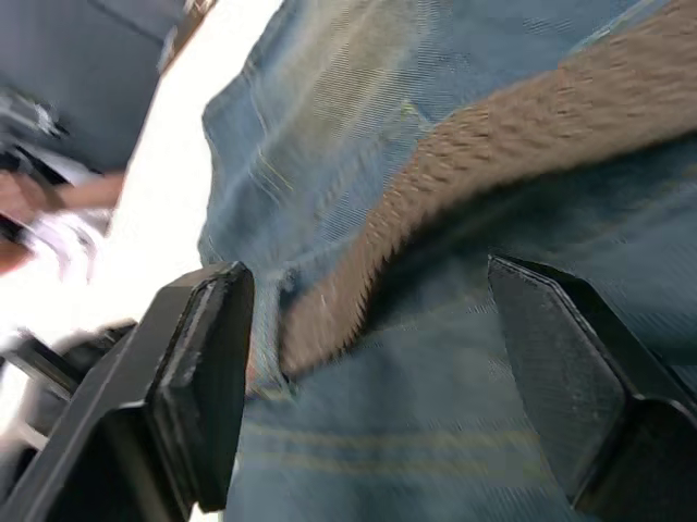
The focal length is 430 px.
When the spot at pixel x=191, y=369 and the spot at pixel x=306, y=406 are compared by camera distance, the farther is the spot at pixel x=306, y=406.
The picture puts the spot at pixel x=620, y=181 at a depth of 0.091m.
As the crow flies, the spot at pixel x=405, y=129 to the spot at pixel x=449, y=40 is 0.035m.
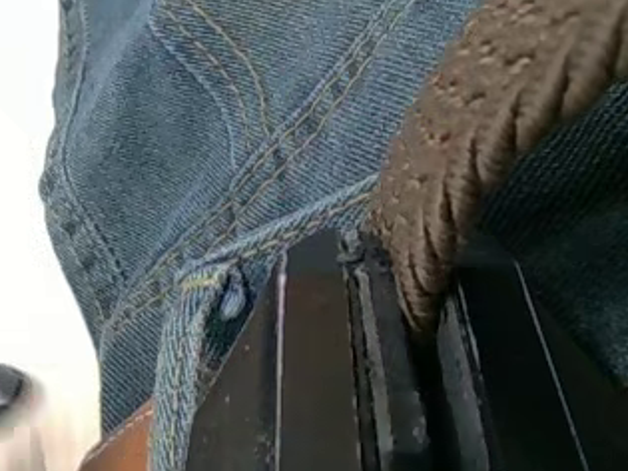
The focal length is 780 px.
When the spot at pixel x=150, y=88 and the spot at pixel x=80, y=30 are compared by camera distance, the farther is the spot at pixel x=80, y=30.
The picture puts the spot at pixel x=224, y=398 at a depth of 0.066m.
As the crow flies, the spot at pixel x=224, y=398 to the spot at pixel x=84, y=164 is 0.151m.
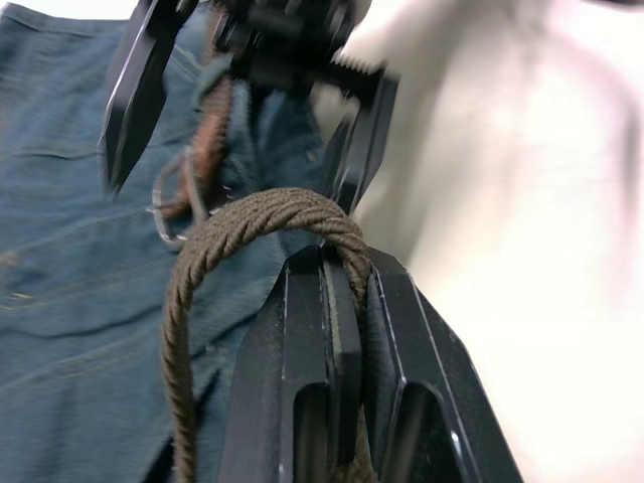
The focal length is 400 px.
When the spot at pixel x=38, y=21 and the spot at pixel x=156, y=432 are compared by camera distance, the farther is the spot at pixel x=38, y=21.
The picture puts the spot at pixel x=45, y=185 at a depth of 0.252m.
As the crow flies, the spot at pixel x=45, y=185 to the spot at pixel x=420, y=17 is 0.259m.
